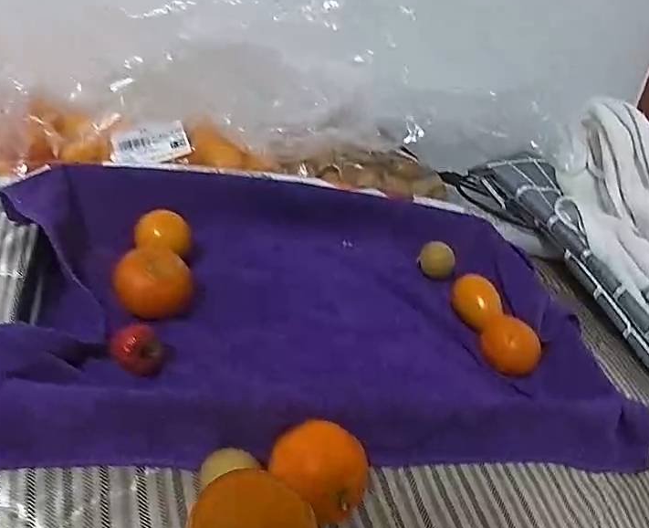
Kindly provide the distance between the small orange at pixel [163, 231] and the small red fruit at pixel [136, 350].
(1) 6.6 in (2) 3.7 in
(2)
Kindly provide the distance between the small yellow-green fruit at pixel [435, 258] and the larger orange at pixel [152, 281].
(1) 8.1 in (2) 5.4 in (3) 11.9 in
(1)
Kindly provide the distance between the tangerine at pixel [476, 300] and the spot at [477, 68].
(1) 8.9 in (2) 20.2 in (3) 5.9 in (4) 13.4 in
(4)
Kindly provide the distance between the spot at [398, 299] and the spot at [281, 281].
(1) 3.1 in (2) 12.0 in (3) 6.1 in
(1)
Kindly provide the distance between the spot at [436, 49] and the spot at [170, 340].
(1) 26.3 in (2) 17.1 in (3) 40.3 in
(2)
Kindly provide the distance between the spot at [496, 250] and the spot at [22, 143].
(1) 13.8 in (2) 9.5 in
(1)
